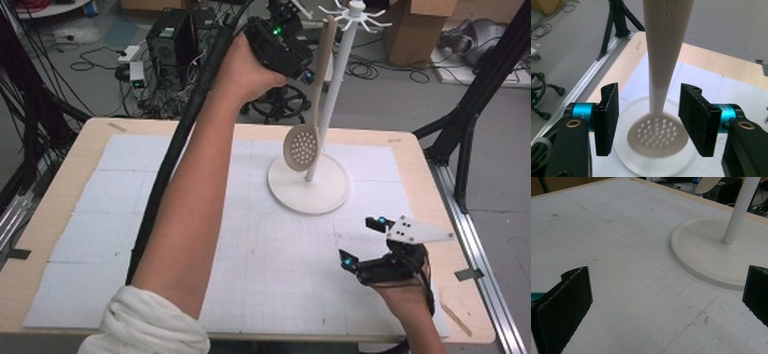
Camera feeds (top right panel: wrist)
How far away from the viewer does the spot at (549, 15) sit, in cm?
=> Looks like 169.1 cm.
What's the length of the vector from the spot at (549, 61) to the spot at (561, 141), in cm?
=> The distance is about 159.9 cm.
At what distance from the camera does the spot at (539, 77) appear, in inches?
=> Roughly 45.2 in from the viewpoint.
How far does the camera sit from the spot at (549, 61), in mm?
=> It's 1371 mm away.
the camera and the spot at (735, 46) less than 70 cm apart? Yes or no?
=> No.
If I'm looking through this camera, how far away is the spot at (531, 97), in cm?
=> About 107.1 cm from the camera.
